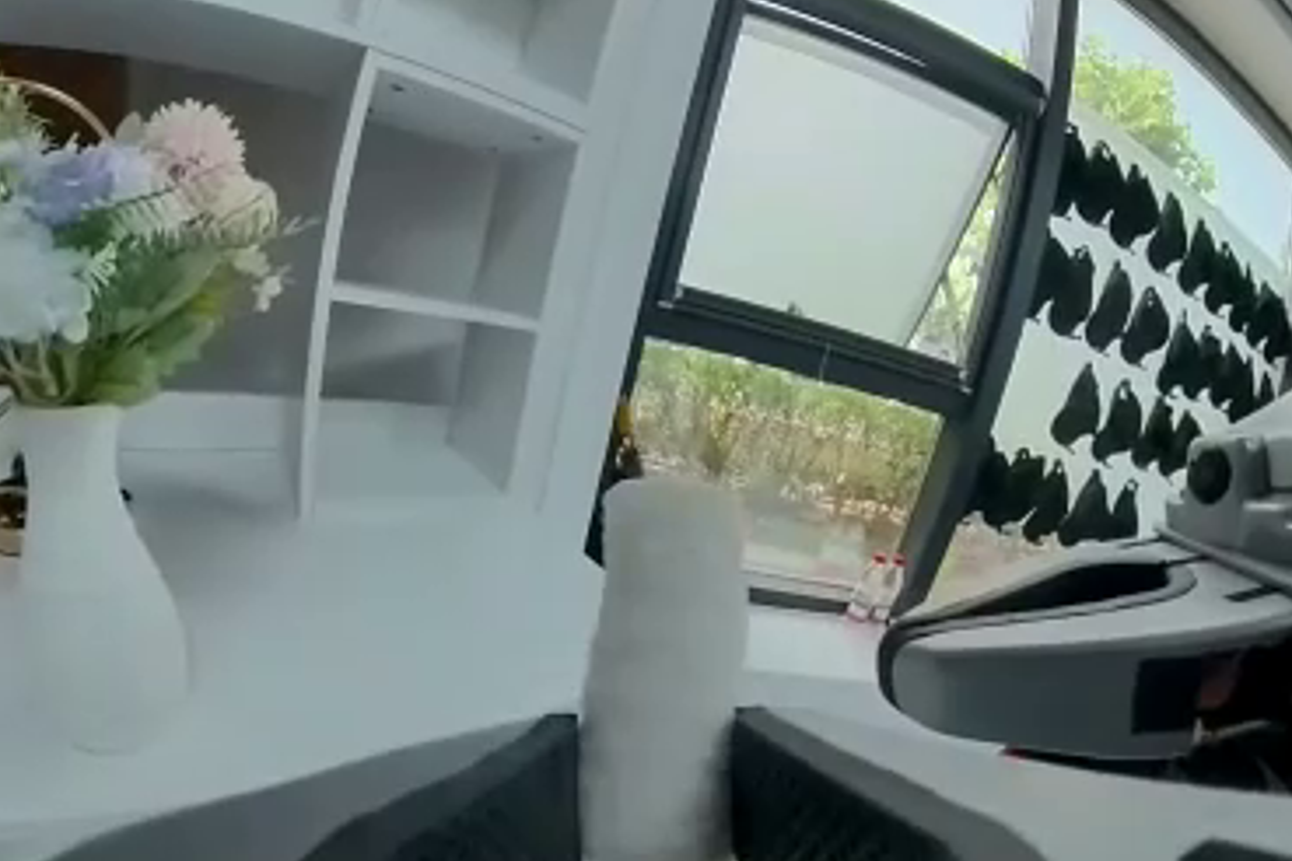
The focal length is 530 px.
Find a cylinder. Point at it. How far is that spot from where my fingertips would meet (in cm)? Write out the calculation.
Where the fingertips would meet: pixel (681, 701), depth ≈ 11.0 cm
Cylinder: pixel (667, 638), depth ≈ 10.2 cm
Forward = object depth - fingertip depth = 10.2 - 11.0 = -0.8 cm
Right of the fingertips ≈ -0.4 cm
Down from the fingertips ≈ -1.7 cm
Distance = sqrt(forward^2 + right^2 + down^2) = sqrt((-0.8)^2 + (-0.4)^2 + (-1.7)^2) = 1.9 cm
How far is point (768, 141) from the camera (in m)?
1.207
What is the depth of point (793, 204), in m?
1.258
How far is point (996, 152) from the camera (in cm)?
124.2
